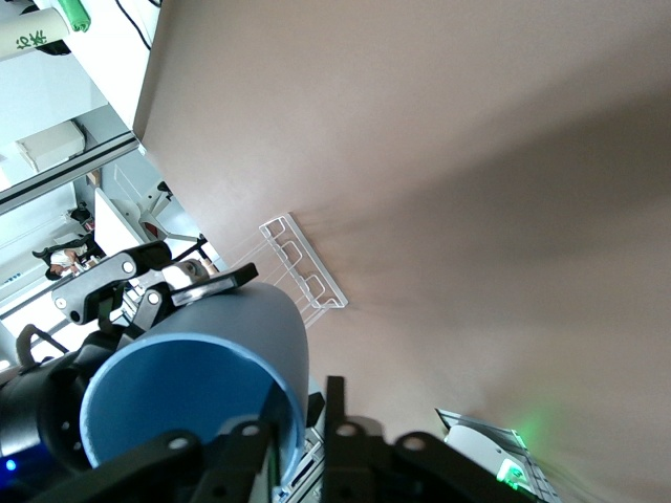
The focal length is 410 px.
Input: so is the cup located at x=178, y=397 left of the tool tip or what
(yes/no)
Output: yes
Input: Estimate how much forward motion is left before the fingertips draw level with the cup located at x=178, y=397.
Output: 3.6cm from the fingertips.
